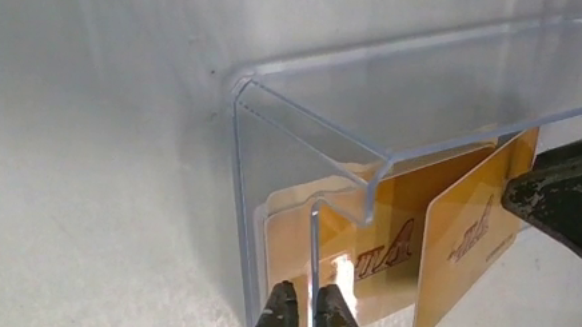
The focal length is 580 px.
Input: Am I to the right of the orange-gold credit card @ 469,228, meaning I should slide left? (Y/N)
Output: N
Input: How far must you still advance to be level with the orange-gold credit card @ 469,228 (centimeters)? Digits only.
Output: 3.7
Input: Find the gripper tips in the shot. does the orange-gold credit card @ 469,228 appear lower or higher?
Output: higher
